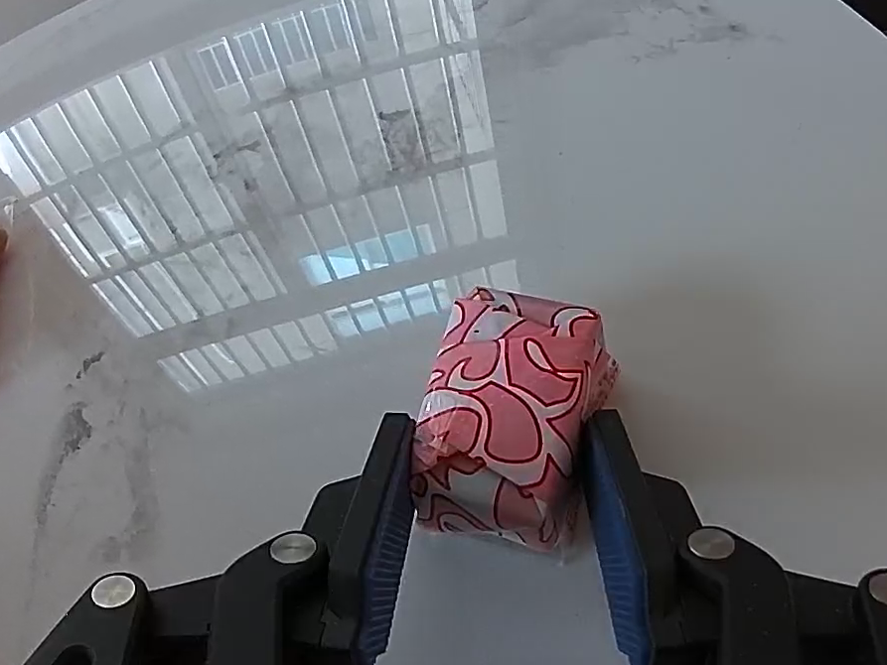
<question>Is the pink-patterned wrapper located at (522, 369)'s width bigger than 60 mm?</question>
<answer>no</answer>
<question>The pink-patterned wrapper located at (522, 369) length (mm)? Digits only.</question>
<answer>48</answer>
